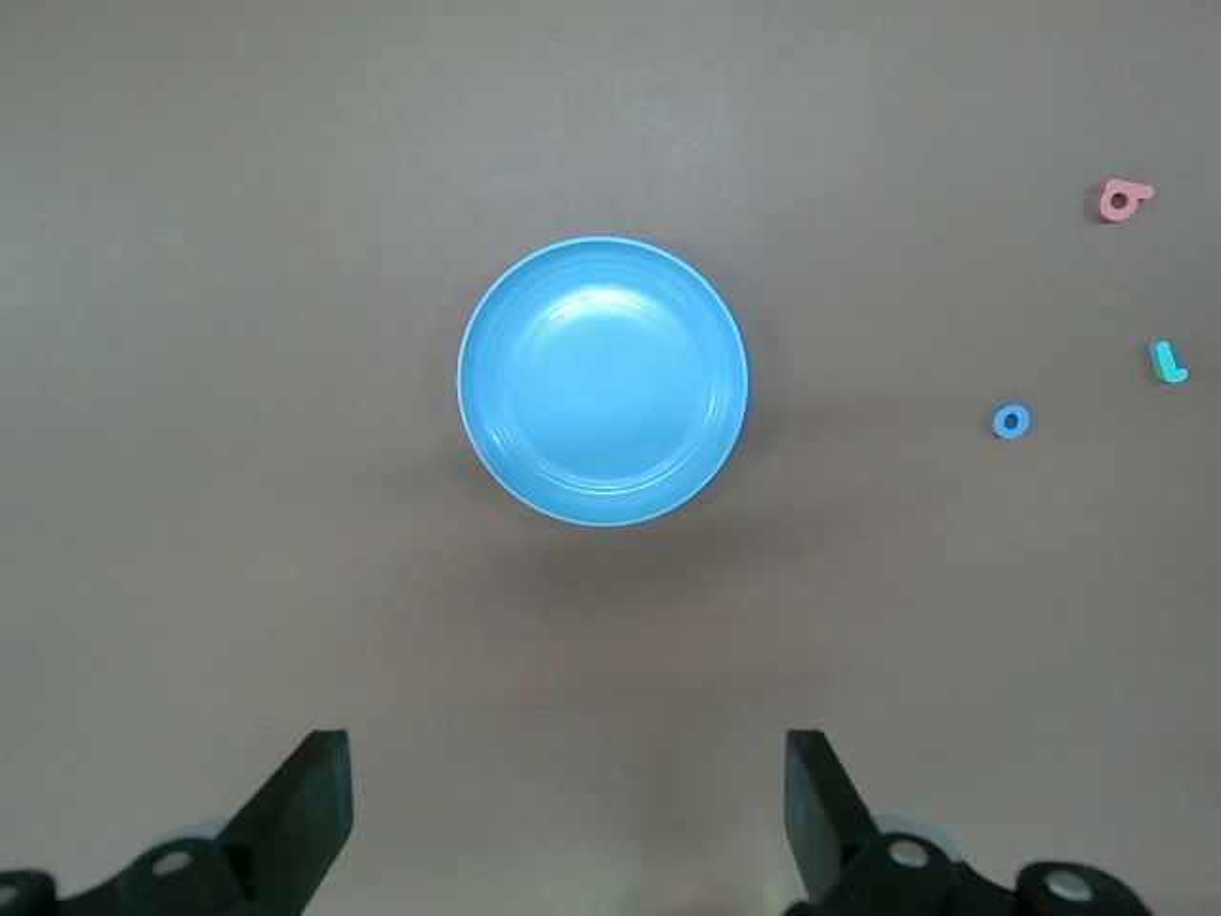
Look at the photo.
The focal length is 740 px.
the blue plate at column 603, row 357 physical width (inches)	7.7
